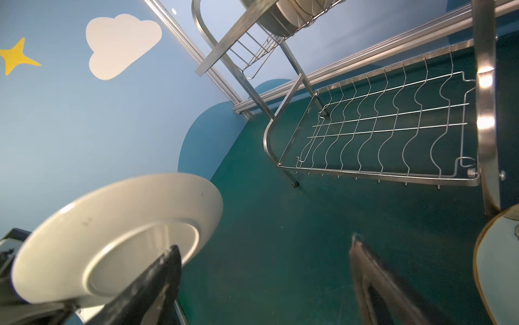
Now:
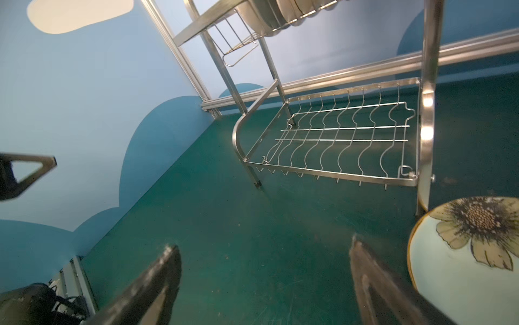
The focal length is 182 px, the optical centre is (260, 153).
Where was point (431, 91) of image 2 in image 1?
[490, 68]
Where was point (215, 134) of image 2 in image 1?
[250, 135]
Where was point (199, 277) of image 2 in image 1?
[251, 277]
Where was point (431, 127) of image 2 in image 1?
[490, 116]
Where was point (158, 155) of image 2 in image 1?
[203, 164]
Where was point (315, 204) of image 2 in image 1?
[357, 203]
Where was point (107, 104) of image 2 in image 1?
[157, 127]
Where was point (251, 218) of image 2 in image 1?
[293, 220]
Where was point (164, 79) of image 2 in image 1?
[198, 93]
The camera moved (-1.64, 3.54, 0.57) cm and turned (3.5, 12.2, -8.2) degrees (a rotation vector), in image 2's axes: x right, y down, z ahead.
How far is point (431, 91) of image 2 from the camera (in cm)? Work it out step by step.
Same point in image 1: (490, 68)
Lens distortion: small, but non-square pixels can throw off triangulation
Depth ≈ 21.0 cm
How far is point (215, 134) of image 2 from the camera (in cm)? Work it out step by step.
Same point in image 1: (250, 135)
Lens distortion: small
With the camera's turn undone = (250, 135) rotated by (-3.5, -12.2, 8.2) degrees = (212, 142)
Parallax in y = 142 − 134 = 8 px, too small to triangulate
Depth ≈ 80.9 cm
